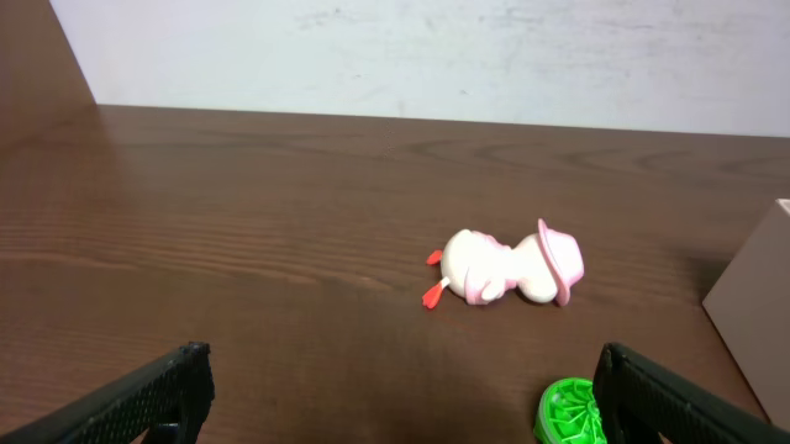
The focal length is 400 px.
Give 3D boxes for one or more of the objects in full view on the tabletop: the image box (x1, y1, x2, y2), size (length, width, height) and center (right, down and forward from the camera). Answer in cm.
1. white duck toy: [423, 220, 584, 310]; [11.2, 4.1, 5.1]; [8.2, 4.0, 30.6] cm

